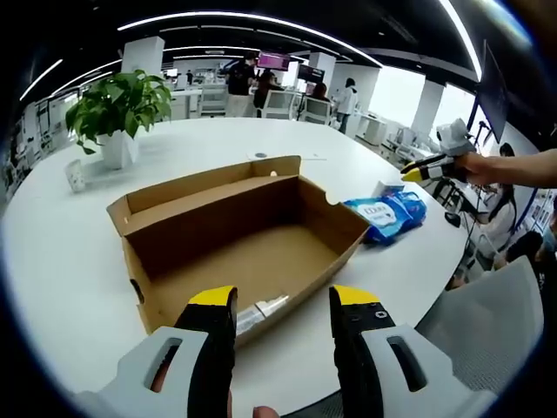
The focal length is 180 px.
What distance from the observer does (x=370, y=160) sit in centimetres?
78.5

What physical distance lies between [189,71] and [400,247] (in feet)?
22.967

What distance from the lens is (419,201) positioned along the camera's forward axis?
16.09 inches

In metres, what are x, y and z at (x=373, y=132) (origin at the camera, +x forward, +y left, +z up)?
(3.973, -2.231, 1.874)

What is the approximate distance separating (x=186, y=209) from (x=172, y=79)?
235.11 inches

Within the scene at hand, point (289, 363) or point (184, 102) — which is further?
point (184, 102)

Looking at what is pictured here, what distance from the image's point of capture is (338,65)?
5008 mm

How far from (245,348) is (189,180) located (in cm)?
31.1

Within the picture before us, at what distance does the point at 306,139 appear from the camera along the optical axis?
32.04 inches

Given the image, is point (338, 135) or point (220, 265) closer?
point (220, 265)

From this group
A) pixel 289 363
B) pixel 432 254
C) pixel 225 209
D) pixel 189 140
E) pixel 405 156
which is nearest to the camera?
pixel 289 363

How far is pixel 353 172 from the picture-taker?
2.001 feet

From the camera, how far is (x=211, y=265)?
0.243 meters

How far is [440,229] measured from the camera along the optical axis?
440mm

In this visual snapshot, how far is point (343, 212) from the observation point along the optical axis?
0.272m

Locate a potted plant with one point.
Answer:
[112,104]

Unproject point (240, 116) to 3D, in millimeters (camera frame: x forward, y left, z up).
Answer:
(2689, 729, 1490)

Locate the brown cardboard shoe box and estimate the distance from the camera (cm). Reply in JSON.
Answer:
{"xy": [235, 236], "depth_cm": 28.9}

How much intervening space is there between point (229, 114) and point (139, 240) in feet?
9.662
